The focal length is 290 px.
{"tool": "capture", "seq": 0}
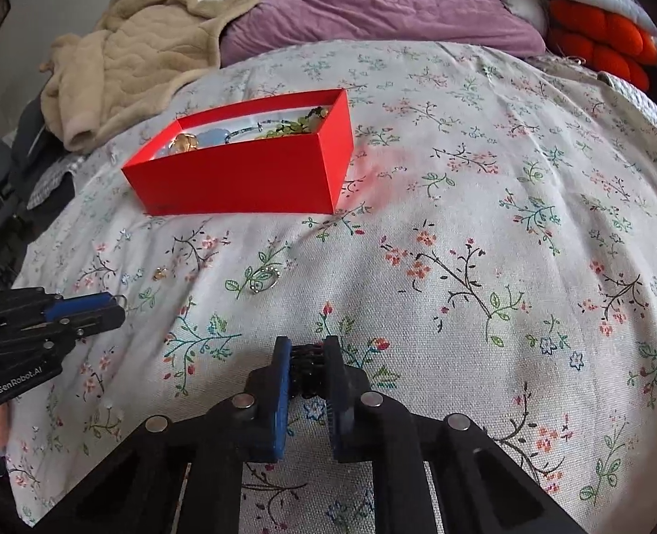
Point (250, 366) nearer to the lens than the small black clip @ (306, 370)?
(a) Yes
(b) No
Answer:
b
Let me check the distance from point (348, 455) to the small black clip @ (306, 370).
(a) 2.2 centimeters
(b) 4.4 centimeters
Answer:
b
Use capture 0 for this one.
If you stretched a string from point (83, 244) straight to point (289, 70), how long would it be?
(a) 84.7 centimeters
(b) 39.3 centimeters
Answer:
b
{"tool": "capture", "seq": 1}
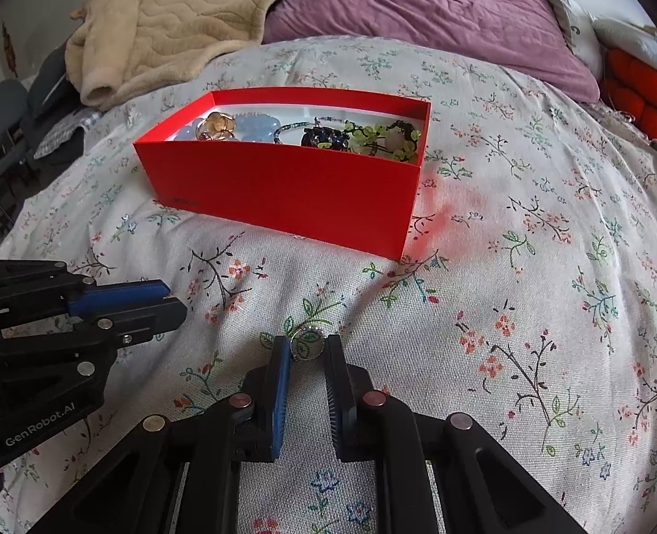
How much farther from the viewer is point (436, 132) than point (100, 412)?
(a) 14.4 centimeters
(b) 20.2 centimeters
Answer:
a
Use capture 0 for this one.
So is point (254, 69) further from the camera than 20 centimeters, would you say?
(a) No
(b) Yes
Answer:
b
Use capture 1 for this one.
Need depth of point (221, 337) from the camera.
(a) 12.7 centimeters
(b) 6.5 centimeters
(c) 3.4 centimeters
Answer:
a
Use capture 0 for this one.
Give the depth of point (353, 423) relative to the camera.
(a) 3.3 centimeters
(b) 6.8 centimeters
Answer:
b
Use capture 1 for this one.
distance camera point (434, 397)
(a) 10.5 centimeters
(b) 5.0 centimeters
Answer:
a
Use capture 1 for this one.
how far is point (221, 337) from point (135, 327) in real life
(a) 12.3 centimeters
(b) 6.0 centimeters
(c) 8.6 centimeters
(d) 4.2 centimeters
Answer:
d
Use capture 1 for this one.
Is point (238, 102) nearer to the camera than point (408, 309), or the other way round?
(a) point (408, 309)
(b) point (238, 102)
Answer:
a
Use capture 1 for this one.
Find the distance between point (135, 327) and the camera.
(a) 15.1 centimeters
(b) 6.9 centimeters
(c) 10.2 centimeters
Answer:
c
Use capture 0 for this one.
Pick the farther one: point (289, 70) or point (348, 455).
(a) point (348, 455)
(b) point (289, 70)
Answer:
b
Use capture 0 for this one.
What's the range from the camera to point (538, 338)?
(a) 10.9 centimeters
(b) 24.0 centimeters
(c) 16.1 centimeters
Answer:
a
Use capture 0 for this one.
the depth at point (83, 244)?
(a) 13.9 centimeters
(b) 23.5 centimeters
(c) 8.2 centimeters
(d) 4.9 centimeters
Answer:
b
